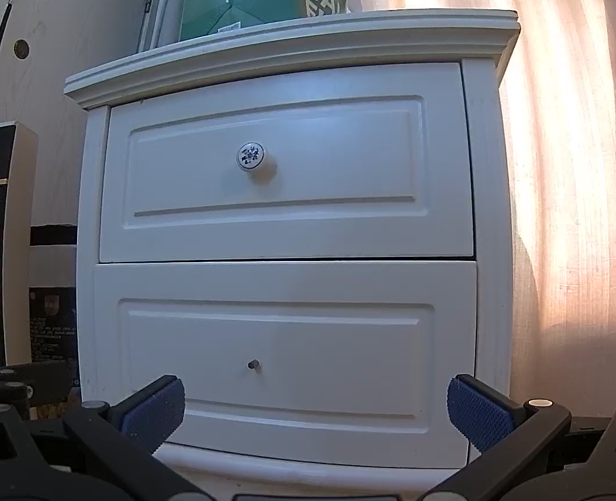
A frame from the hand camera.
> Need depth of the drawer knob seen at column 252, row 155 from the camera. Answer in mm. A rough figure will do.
396mm
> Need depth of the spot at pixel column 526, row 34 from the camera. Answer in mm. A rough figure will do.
790mm
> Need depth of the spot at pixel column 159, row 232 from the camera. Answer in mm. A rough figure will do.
438mm
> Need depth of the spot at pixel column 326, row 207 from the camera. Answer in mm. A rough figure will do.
400mm
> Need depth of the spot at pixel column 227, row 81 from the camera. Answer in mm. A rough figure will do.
439mm
